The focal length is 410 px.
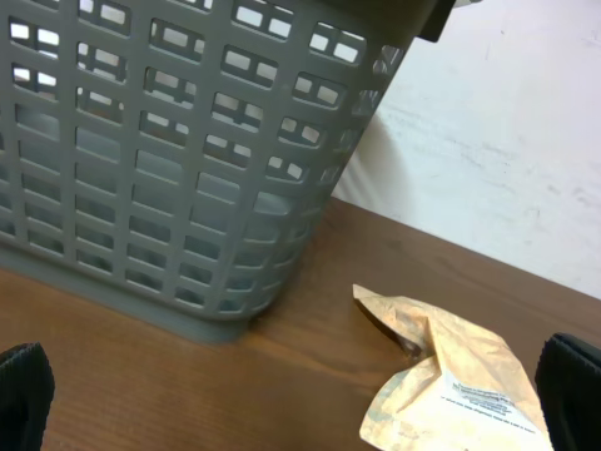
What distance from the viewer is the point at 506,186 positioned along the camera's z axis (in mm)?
574

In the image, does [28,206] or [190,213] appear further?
[28,206]

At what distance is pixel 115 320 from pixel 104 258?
0.200ft

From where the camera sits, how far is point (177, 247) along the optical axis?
9.85 inches

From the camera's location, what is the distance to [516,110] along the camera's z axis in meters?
0.53

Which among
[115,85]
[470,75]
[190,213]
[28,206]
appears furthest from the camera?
[470,75]

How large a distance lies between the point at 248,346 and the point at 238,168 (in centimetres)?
16.8

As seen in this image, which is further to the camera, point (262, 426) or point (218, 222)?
point (262, 426)

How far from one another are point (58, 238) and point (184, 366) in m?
0.12

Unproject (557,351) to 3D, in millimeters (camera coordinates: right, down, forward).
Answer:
(54, 26, 85)

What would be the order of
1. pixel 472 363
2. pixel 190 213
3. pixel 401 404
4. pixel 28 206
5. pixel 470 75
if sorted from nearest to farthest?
pixel 190 213 → pixel 28 206 → pixel 401 404 → pixel 472 363 → pixel 470 75

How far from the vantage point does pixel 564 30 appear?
1.580 ft

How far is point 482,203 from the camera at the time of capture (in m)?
0.59

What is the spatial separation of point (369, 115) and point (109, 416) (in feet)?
0.77

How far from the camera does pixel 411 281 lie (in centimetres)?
49.2

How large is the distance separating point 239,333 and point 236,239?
11.4 cm

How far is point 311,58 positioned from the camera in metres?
0.18

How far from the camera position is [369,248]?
52.6cm

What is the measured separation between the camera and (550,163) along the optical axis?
549mm

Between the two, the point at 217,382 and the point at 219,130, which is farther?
the point at 217,382

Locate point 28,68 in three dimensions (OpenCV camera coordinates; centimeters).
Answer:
(-13.9, -8.0, 20.4)

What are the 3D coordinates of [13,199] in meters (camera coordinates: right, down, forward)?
(-0.183, -0.016, 0.255)

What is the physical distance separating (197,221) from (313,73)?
0.11 metres
